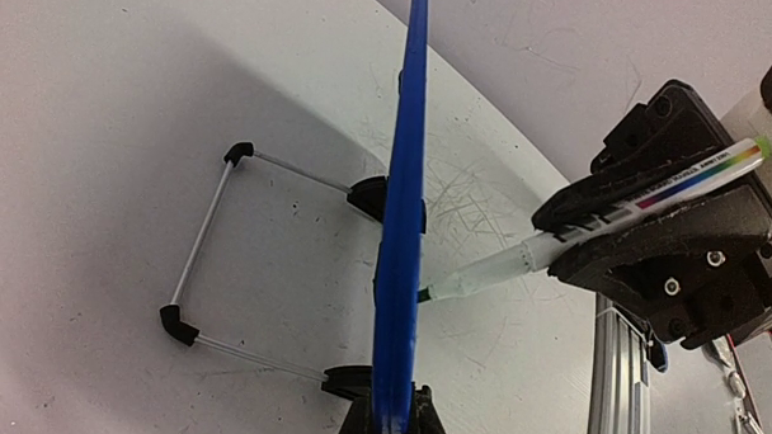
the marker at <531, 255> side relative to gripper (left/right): right
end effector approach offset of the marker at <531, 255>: 3.6 cm
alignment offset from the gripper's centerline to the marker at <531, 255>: right by 3.8 cm, up by 2.0 cm
